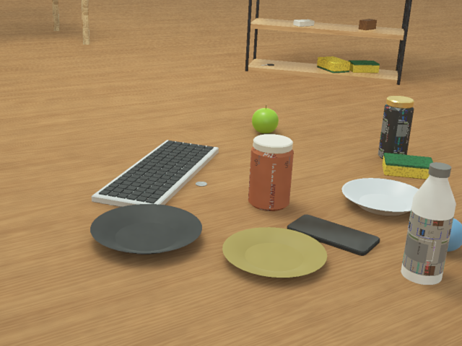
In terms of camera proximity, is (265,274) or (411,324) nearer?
(411,324)

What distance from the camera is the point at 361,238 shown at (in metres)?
1.054

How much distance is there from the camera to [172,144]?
1439mm

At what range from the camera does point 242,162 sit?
1.398 m

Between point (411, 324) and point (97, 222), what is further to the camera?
point (97, 222)

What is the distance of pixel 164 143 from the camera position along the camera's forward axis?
1.456m

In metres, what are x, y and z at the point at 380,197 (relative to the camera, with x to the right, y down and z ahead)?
(0.295, 0.049, 1.234)

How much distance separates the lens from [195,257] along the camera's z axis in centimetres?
98.6

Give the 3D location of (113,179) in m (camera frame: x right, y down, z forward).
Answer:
(-0.238, 0.012, 1.274)

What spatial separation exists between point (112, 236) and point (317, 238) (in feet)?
1.121

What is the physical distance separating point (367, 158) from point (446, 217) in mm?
565

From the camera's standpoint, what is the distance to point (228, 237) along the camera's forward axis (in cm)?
102.3

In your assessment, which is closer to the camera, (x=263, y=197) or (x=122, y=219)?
(x=122, y=219)

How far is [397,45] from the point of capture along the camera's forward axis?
3013 millimetres

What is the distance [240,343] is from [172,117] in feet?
3.270

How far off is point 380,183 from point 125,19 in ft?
8.036

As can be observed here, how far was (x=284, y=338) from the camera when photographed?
80.1cm
